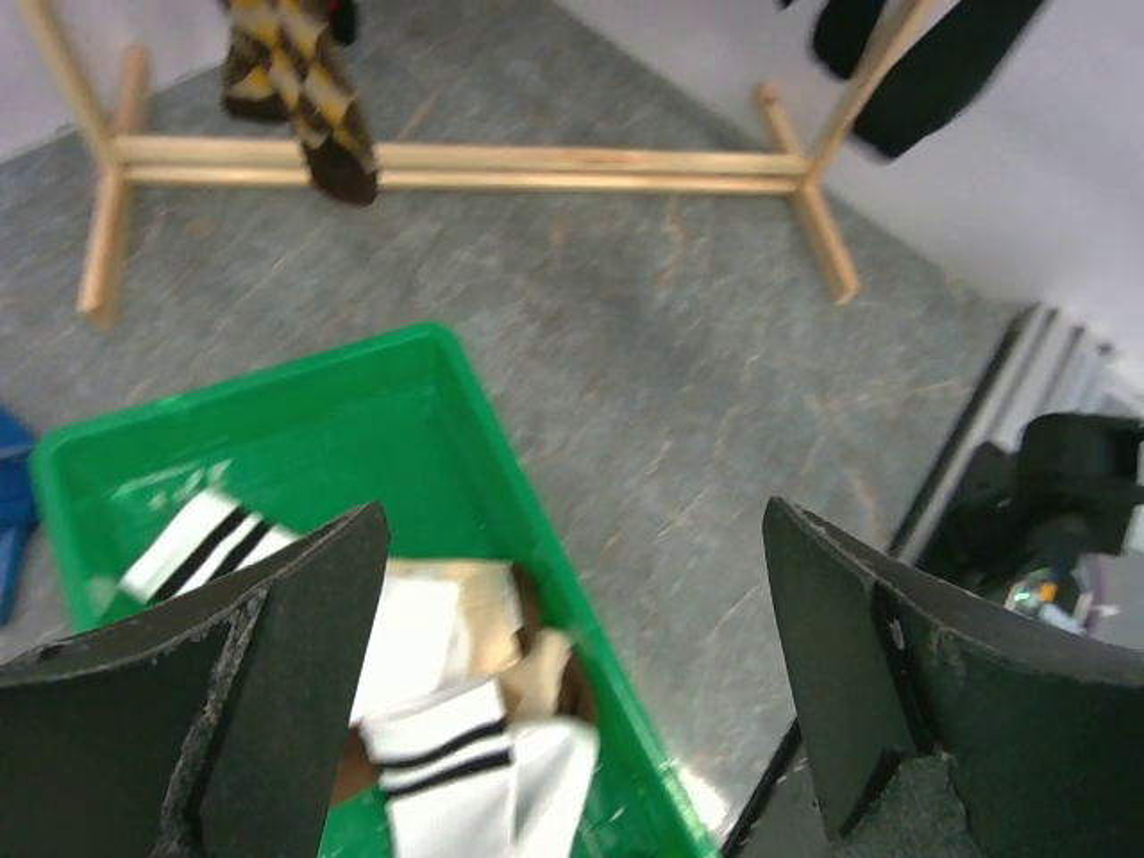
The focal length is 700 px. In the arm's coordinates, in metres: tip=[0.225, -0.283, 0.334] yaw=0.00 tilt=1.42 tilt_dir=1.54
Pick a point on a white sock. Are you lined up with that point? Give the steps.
White sock: at (442, 751)
Going straight down, the gripper lands at: (483, 719)
Offset right in the image ≈ -0.020 m
Offset up in the image ≈ -0.015 m
Image right, in the arm's axes = (cos(yaw), sin(yaw)) = (cos(0.00), sin(0.00)) = (1.000, 0.000)
Image up, in the arm's axes = (-sin(yaw), cos(yaw)) = (0.000, 1.000)
Move = offset right * image right + offset up * image up = -0.020 * (1.000, 0.000) + (-0.015) * (0.000, 1.000) = (-0.020, -0.015) m
Target = tip + move = (0.225, -0.283) + (-0.020, -0.015) = (0.205, -0.298) m
Length of the move = sqrt((-0.020)^2 + (-0.015)^2) = 0.025 m
Lined up (within 0.02 m)? 0.025 >= 0.02, so no
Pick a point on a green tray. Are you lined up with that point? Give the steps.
Green tray: at (383, 419)
Going straight down, the gripper lands at: (483, 719)
Offset right in the image ≈ -0.081 m
Offset up in the image ≈ 0.201 m
Image right, in the arm's axes = (cos(yaw), sin(yaw)) = (cos(0.00), sin(0.00)) = (1.000, 0.000)
Image up, in the arm's axes = (-sin(yaw), cos(yaw)) = (0.000, 1.000)
Move = offset right * image right + offset up * image up = -0.081 * (1.000, 0.000) + 0.201 * (0.000, 1.000) = (-0.081, 0.201) m
Target = tip + move = (0.225, -0.283) + (-0.081, 0.201) = (0.144, -0.082) m
Length of the move = sqrt((-0.081)^2 + 0.201^2) = 0.217 m
Lined up (within 0.02 m)? 0.217 >= 0.02, so no
